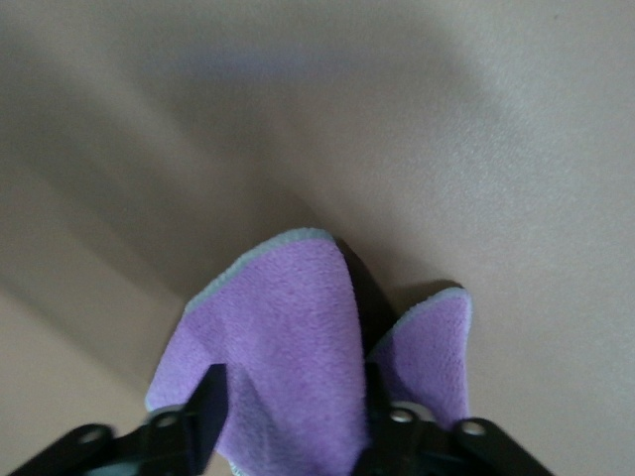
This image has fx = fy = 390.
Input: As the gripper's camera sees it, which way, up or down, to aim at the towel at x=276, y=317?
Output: up
